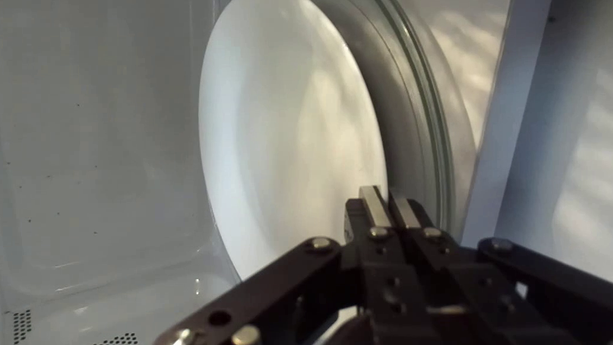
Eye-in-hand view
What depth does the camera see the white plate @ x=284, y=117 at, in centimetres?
23.6 cm or so.
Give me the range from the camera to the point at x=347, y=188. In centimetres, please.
The point at x=347, y=188 sits about 20.4 cm away.
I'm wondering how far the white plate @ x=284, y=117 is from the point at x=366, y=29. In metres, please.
About 0.070 m.
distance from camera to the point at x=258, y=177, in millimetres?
It's about 269 mm away.
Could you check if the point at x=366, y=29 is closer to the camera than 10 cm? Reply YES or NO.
NO
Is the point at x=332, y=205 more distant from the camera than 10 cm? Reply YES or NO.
YES
